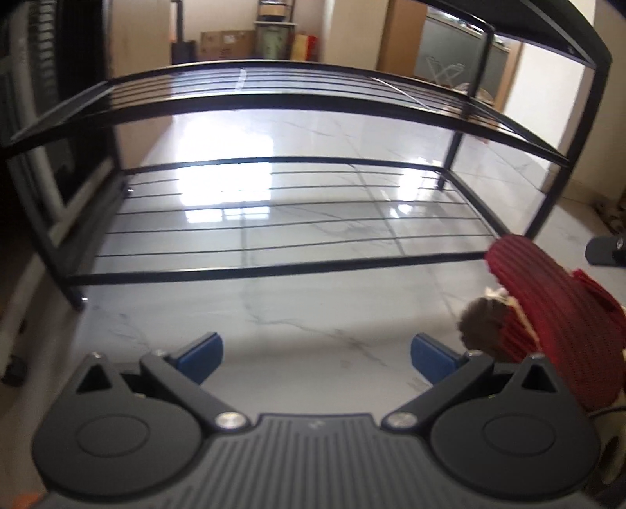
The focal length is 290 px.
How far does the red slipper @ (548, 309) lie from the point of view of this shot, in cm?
25.2
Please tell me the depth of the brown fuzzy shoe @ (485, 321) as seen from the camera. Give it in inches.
12.5
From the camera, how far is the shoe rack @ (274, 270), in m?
0.351
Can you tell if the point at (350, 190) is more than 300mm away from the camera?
Yes.
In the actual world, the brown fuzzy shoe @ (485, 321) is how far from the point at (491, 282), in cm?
17.4
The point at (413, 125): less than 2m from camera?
Yes.
